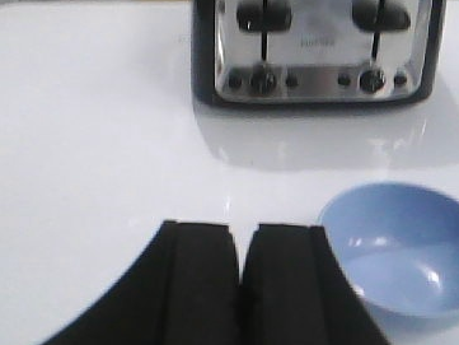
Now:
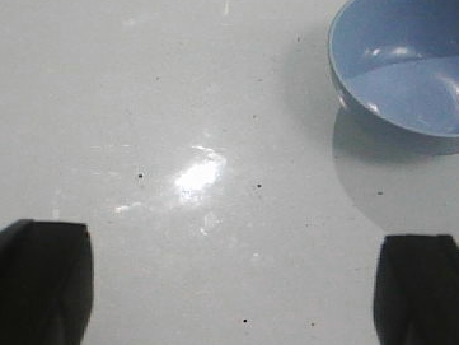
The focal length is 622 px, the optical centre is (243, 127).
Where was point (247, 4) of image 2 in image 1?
[246, 202]
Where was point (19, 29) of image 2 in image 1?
[46, 225]
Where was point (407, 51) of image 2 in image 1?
[386, 242]
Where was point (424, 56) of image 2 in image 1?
[401, 246]
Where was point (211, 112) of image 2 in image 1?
hidden
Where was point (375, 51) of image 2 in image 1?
[358, 241]
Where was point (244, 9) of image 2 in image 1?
[244, 206]
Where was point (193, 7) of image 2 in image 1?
[199, 204]
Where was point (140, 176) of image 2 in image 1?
out of view
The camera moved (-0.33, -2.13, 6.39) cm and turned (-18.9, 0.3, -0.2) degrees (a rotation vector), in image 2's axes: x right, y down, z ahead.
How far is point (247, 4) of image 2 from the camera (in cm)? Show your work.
In image 1: (246, 202)
Lens distortion: small
With the camera's turn undone = (246, 202) rotated by (18.9, -0.3, 0.2) degrees = (243, -5)
Disparity in y = -5 - 4 = -9 px, too small to triangulate
Depth by eye ≈ 50.0 cm
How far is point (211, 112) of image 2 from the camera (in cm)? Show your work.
In image 1: hidden, so can't triangulate
Depth by eye ≈ 43.6 cm
